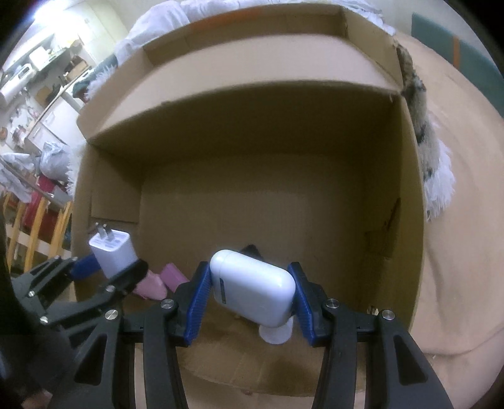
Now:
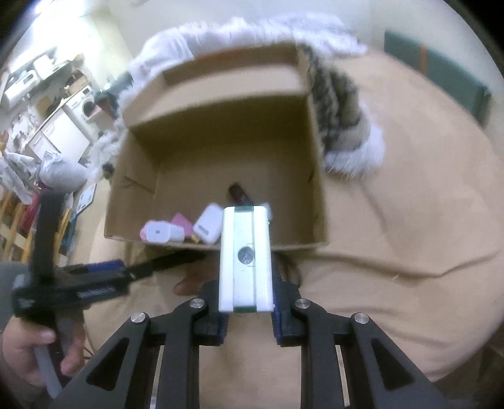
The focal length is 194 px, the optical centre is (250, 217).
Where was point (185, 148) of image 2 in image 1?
[176, 160]
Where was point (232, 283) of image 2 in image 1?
moved
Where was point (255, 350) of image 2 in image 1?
out of view
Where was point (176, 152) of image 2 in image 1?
[164, 165]
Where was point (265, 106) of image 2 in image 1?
[316, 104]
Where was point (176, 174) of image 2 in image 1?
[165, 200]
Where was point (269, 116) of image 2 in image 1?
[319, 122]
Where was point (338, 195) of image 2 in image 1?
hidden
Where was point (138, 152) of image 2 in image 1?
[107, 173]
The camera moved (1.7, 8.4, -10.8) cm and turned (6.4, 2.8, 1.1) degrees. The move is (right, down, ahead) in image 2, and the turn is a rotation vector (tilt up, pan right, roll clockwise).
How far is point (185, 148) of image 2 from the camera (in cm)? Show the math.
Match in image 1: (176, 160)
Lens distortion: too large to triangulate
Depth ≈ 32.8 cm
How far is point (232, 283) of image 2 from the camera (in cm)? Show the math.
Match in image 1: it moved, so can't triangulate
Depth ≈ 7.4 cm
